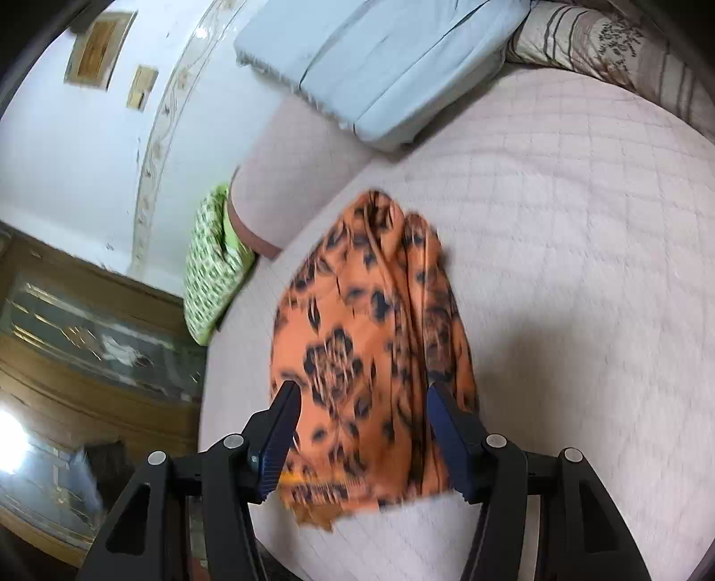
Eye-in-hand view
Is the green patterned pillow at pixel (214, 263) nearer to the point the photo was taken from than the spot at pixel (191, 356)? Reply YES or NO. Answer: YES
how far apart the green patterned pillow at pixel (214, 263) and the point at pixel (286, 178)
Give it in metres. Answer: 0.334
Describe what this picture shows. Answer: A two-fingered black gripper reaches towards an orange cloth with a dark floral pattern lying on a pale quilted surface, with cushions and folded fabric nearby.
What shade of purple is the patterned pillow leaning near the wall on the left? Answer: It's green, not purple
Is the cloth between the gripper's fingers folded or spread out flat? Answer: Folded
